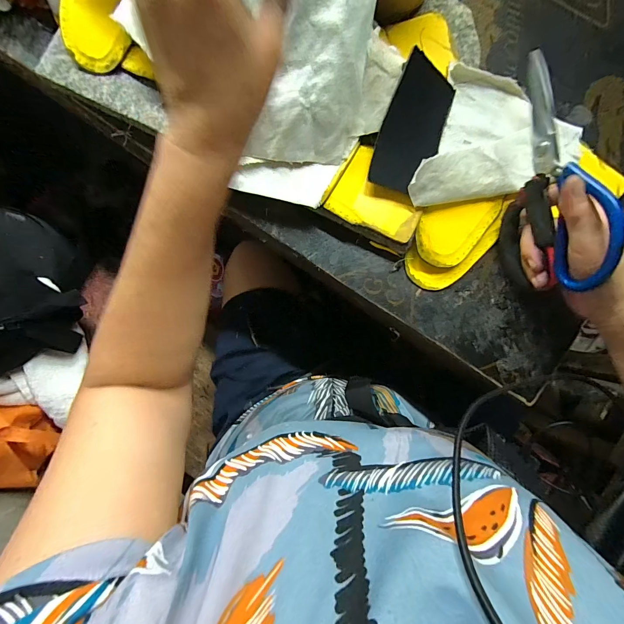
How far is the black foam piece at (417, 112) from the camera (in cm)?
30.1
